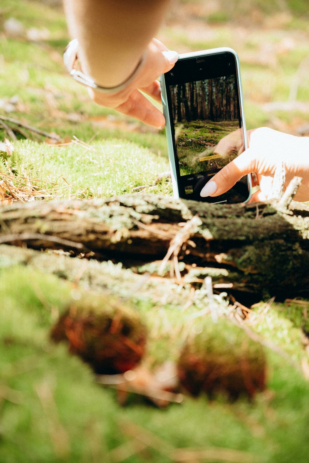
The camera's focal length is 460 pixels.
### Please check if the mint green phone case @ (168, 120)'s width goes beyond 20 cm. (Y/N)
N

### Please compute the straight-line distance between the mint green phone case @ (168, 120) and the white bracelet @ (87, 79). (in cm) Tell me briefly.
It comes to 12.2 cm.

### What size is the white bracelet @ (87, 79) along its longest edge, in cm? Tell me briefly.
I'd say 5.9 cm.

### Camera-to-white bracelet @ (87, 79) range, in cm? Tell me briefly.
37.2 cm.

